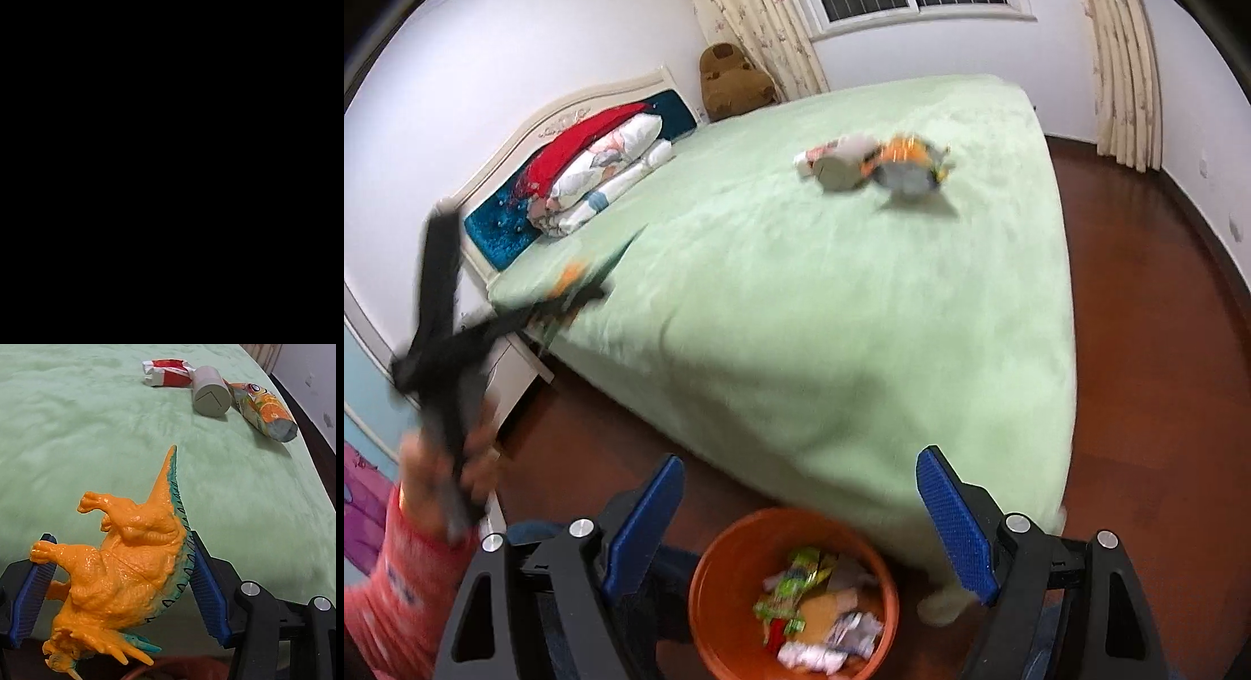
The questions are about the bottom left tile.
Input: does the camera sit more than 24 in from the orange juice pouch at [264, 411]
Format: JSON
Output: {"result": false}
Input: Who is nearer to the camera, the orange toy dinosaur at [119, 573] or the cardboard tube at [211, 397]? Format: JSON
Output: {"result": "orange toy dinosaur"}
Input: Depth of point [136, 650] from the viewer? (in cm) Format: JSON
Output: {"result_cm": 7.8}
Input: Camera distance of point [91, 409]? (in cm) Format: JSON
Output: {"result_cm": 26.5}
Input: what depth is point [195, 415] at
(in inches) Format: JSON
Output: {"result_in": 12.3}
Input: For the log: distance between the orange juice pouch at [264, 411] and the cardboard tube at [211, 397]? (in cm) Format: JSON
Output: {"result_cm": 6.9}
